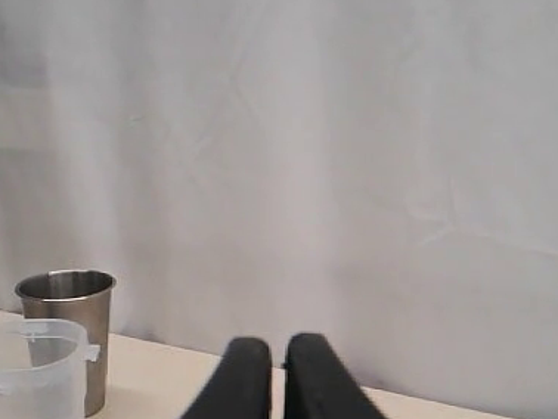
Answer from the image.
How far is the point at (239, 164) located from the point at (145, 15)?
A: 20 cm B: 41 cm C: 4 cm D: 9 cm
A
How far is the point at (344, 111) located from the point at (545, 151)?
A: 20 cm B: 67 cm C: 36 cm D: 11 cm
A
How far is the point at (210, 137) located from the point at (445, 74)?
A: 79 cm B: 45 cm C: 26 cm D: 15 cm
C
